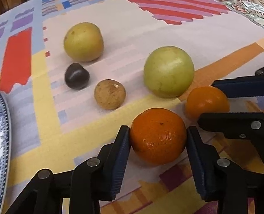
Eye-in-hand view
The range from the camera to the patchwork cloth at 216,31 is 23.7 cm.
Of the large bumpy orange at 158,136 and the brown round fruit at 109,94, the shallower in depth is the large bumpy orange.
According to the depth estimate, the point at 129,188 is 12.2 cm from the camera.
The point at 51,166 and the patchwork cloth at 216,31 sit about 29.1 cm from each other.
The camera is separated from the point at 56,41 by 24.0 cm.
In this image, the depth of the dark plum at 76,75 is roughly 16.6 cm.
